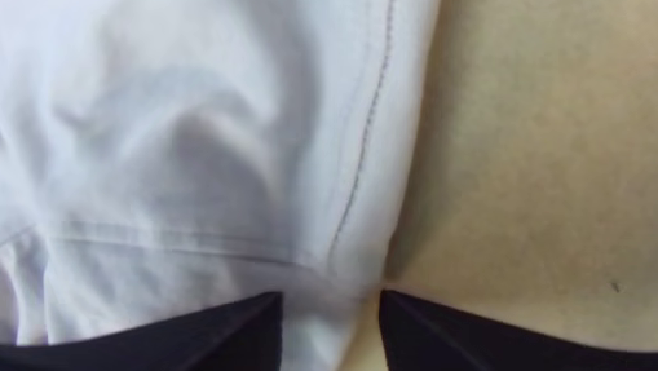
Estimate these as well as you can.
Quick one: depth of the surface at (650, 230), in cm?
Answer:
9.6 centimetres from the camera.
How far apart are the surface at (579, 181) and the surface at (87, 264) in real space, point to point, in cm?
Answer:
Estimated: 14.3 centimetres.
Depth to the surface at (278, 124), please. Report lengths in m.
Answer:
The camera is 0.106 metres from the surface at (278, 124).
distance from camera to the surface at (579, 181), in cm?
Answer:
That's 9.9 centimetres.
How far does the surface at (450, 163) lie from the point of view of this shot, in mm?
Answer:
Around 107 millimetres.
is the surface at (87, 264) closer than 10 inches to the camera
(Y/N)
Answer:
Y
